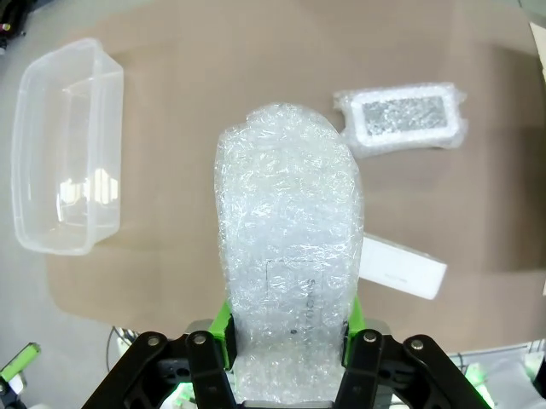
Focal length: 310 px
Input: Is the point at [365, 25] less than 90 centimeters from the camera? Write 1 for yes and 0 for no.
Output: 1
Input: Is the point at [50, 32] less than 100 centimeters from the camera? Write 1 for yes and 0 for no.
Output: 0
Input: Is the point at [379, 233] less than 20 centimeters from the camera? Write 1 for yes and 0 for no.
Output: 0
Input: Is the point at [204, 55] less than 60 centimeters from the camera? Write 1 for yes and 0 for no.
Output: 1
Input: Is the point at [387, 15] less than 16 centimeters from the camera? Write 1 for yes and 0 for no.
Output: 0
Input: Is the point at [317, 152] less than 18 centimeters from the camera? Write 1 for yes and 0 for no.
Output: 1
